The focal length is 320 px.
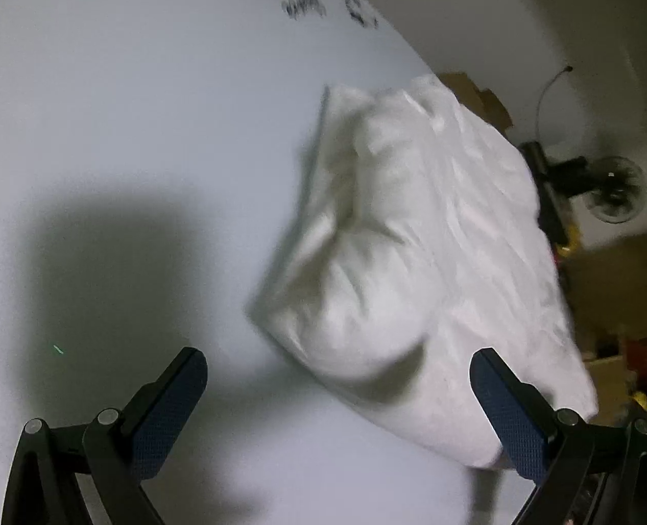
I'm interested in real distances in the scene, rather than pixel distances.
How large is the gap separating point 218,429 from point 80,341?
6.9cm

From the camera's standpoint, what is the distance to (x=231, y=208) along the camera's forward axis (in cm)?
15.1

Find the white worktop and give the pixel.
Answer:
(90, 161)

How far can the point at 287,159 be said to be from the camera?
185 millimetres

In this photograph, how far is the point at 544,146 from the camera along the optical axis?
1.541m

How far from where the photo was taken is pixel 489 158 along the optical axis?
0.941 feet

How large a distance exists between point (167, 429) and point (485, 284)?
225mm

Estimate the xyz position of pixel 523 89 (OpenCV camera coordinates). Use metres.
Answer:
(1.110, -0.975, 1.289)

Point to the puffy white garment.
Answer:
(427,253)

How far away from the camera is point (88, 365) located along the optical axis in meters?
0.092

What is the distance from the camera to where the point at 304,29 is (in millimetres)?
242

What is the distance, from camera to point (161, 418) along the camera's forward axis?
7.0 cm

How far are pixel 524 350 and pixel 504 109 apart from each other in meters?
1.628

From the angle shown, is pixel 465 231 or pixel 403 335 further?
pixel 465 231

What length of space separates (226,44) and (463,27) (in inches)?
62.66

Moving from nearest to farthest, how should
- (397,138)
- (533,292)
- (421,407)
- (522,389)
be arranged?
(522,389) → (421,407) → (397,138) → (533,292)

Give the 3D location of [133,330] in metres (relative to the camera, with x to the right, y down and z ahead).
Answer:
(-0.078, 0.028, 0.108)

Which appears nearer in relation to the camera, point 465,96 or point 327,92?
point 327,92

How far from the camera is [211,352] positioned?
0.128m
